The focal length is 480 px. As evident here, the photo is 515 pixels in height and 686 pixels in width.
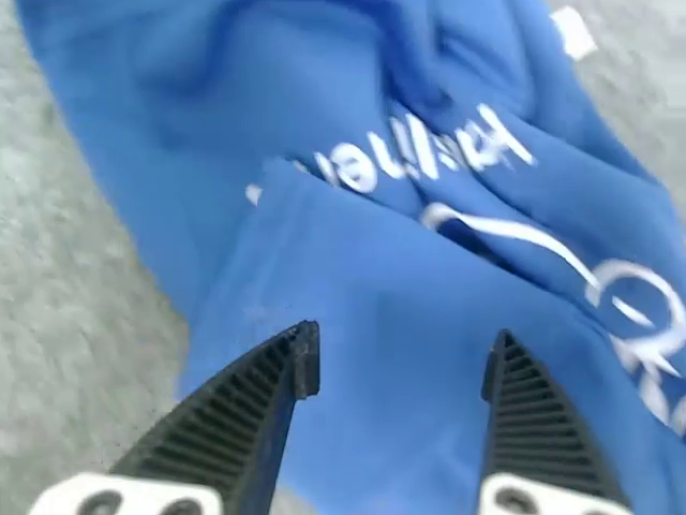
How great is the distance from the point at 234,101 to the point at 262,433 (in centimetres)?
11.1

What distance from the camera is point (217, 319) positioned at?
16.4 cm

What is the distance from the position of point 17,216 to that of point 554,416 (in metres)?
0.175

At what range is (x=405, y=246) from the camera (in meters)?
0.153

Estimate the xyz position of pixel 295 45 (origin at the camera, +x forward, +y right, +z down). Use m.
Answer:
(0.155, -0.019, -0.068)

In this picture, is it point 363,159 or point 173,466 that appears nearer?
point 173,466

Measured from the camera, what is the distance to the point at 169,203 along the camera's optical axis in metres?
0.164

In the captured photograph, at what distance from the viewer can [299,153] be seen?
15.9 cm

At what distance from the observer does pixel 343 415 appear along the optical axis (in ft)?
0.564

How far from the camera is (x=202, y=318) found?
165mm

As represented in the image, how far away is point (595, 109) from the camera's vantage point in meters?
0.168

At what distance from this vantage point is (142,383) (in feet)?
0.570

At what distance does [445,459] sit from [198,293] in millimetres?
105

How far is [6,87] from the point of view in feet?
0.527

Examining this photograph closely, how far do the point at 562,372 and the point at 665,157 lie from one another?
0.092 metres

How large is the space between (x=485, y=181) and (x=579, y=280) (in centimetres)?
4.5

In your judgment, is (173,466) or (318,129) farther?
(318,129)

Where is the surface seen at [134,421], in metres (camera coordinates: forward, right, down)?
(0.175, -0.079, 0.059)

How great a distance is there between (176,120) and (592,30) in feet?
0.491

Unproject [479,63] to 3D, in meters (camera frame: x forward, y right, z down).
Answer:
(0.159, 0.041, -0.063)
